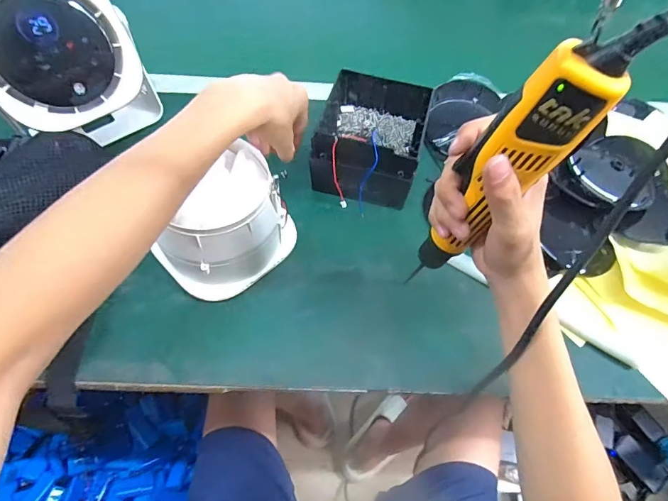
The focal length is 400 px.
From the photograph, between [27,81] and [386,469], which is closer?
[27,81]

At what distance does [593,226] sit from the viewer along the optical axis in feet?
1.48

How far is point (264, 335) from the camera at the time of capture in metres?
0.40

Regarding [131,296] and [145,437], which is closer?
[131,296]

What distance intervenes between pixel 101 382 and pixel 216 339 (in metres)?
0.11

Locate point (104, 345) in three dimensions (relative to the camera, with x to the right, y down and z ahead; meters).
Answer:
(-0.221, 0.092, 0.401)

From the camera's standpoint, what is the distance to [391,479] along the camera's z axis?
0.96 meters

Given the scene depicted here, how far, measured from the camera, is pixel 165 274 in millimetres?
424

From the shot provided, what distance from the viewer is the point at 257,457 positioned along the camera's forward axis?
1.815 ft

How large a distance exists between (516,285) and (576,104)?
5.56 inches

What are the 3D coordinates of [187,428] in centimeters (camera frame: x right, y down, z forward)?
(-30.8, 37.6, 86.6)

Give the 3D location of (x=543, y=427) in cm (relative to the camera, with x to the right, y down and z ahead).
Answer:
(15.4, 13.0, 28.9)

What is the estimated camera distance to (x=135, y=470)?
84.2cm

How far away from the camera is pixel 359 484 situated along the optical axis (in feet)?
3.22

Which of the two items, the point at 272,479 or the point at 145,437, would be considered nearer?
the point at 272,479

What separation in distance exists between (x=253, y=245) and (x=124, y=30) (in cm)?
27.9

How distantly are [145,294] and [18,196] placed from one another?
5.82 inches

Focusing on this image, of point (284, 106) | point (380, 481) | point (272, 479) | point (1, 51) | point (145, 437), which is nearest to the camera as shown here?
point (284, 106)

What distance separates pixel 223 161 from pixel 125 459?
75.6cm

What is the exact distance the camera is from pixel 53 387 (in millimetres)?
383

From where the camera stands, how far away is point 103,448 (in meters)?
0.86

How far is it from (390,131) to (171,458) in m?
0.78

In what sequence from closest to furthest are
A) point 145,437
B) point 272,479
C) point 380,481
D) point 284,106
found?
point 284,106, point 272,479, point 145,437, point 380,481
